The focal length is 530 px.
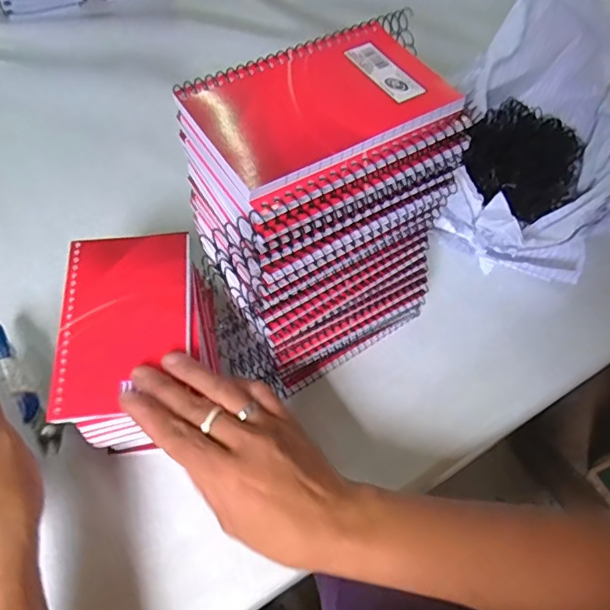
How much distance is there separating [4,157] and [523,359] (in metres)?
0.517

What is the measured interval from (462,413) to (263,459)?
0.189 m

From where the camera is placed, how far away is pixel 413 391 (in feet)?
1.338

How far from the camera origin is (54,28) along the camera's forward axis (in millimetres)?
626

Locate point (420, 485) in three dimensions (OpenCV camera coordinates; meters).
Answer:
(0.082, 0.128, 0.373)

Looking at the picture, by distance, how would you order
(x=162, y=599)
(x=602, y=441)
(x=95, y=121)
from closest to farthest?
(x=162, y=599), (x=95, y=121), (x=602, y=441)

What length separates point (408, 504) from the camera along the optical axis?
301mm

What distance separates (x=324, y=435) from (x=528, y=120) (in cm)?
37.6

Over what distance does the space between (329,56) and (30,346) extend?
0.309 m

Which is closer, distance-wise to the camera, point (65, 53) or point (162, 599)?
point (162, 599)

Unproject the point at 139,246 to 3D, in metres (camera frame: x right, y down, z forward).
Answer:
(-0.116, -0.041, 0.368)

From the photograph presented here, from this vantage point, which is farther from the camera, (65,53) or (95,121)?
(65,53)

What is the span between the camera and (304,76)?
0.280 m

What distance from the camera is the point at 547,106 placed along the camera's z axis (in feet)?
1.734

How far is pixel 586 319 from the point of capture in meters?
0.460

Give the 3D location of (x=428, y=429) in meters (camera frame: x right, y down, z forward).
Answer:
(0.093, 0.093, 0.394)

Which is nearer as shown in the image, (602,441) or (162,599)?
(162,599)

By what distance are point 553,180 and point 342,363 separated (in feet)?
0.875

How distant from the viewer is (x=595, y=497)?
1.036 metres

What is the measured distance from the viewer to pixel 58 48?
60.7 cm

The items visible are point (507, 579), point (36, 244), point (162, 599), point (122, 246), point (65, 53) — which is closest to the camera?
point (507, 579)

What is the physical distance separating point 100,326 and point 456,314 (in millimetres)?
278

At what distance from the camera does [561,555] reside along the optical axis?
282 millimetres
